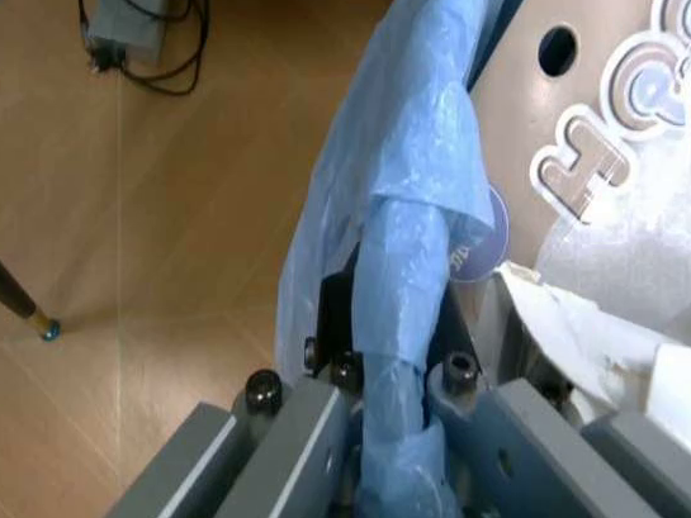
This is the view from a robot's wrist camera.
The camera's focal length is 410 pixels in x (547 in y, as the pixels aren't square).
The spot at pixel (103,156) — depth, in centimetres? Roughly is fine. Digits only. 83
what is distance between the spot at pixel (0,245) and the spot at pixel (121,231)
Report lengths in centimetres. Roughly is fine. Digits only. 21
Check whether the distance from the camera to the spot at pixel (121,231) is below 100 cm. yep
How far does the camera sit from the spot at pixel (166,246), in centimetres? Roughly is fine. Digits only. 81
